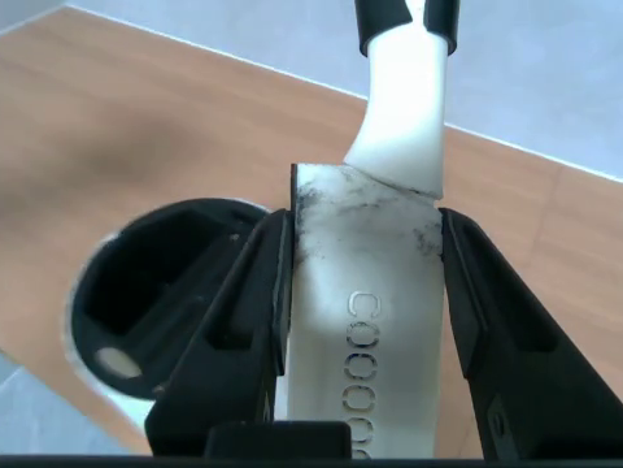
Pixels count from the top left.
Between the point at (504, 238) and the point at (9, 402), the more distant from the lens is the point at (9, 402).
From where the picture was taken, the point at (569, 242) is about 56.4 cm away.
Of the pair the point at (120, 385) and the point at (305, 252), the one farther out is the point at (120, 385).
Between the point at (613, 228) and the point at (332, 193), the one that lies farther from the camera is the point at (613, 228).
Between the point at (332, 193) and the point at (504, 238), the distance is 51.3 cm.
